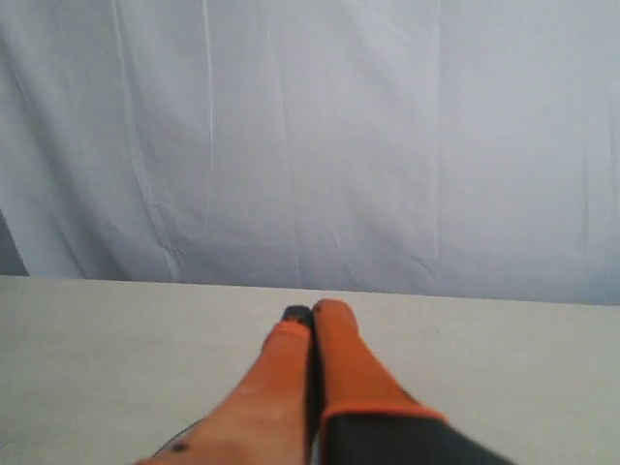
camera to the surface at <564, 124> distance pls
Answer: About 69.7 cm from the camera.
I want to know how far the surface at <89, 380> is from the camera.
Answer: About 57.1 cm from the camera.
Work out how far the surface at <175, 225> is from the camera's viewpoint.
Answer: 85.0 cm from the camera.
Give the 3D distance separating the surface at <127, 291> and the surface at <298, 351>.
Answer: ~76.7 cm
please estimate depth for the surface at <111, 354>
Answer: The surface at <111, 354> sits about 62.2 cm away.
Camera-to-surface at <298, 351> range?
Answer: About 9.1 cm.
